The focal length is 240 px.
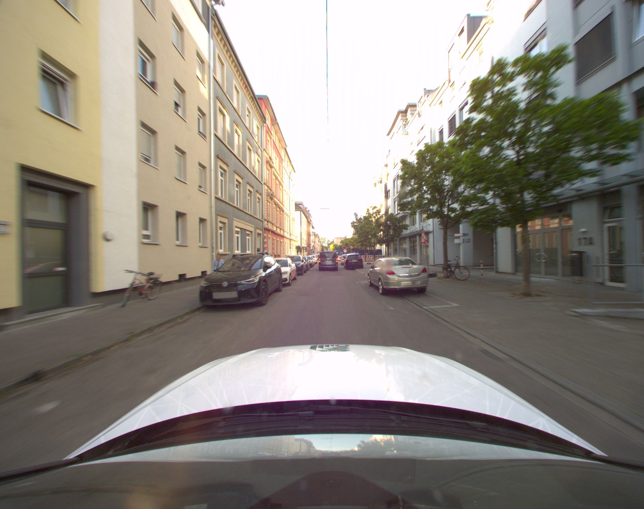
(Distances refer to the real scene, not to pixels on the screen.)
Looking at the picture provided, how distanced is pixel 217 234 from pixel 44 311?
8758mm

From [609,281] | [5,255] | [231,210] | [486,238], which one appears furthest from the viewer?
[486,238]

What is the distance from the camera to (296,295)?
364 inches

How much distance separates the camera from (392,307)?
6.88 metres

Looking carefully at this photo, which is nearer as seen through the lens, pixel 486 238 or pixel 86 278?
pixel 86 278

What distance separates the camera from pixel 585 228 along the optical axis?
374 inches

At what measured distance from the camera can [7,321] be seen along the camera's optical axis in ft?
15.9

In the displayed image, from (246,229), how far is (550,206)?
18598 millimetres

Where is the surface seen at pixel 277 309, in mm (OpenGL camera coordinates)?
(-1407, -1586, -6868)

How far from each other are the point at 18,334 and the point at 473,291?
11929mm

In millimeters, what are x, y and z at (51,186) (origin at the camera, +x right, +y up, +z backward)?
(-6459, 1554, -5664)

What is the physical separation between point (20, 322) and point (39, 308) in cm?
63

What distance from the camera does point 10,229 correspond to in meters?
4.80

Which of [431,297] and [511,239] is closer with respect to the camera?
[431,297]

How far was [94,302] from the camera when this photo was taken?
6649mm

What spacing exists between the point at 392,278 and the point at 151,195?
9.10 m

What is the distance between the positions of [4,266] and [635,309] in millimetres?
13202

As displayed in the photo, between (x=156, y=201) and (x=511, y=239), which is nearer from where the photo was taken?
(x=156, y=201)

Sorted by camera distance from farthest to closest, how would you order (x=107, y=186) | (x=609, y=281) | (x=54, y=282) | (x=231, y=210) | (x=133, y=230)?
(x=231, y=210), (x=609, y=281), (x=133, y=230), (x=107, y=186), (x=54, y=282)

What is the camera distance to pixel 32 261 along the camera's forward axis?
17.3 feet

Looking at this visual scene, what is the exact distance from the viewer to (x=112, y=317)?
5940 mm

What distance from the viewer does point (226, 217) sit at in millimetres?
15207

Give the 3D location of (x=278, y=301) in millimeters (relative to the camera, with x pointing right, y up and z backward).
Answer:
(-1617, -1609, -8182)
